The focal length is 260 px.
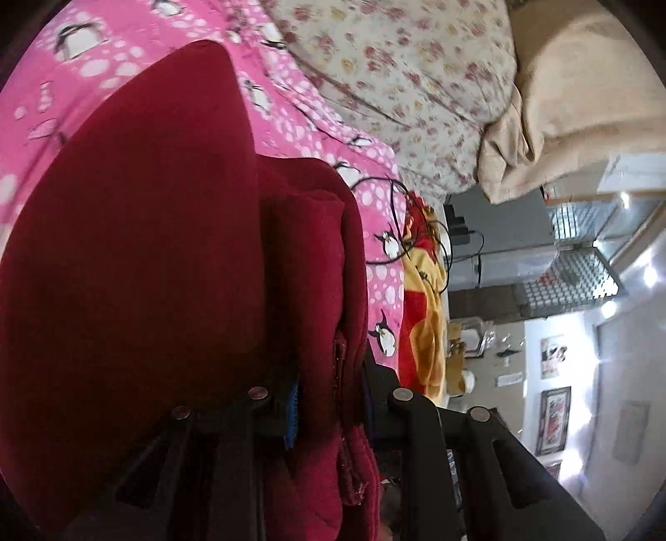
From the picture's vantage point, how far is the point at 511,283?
116.5 cm

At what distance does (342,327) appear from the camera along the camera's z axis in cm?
10.9

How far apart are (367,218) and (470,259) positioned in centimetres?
71.0

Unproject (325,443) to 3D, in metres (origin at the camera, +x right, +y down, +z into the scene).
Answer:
(-0.003, 0.065, 0.086)

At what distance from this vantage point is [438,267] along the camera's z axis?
48.5 cm

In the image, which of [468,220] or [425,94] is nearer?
[425,94]

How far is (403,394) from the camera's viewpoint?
77 millimetres

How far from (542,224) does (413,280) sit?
81.9cm

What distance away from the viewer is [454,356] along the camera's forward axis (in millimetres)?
513

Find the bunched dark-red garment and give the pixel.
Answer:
(167, 250)

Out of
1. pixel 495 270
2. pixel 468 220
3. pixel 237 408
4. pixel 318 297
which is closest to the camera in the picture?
pixel 237 408

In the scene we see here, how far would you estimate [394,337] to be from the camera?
1.062ft

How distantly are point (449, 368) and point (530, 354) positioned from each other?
393.6cm

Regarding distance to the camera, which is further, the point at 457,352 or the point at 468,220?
the point at 468,220

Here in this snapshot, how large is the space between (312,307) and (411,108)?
48.4 cm

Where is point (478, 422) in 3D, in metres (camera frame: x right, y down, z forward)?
(0.045, 0.045, 0.061)

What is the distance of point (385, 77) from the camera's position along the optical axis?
1.104 ft

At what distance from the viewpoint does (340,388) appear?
95 millimetres
